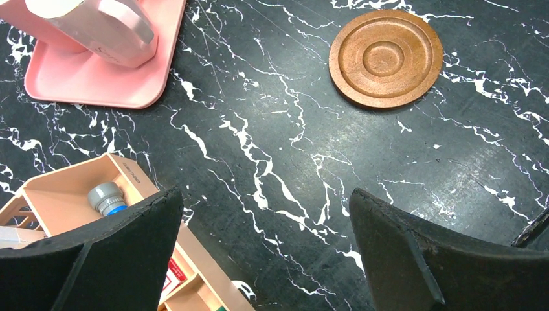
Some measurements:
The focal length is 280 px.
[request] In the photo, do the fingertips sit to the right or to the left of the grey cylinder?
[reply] Right
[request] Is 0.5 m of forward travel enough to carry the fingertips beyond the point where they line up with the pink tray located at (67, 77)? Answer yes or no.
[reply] Yes
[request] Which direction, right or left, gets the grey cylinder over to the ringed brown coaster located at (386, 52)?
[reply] Right
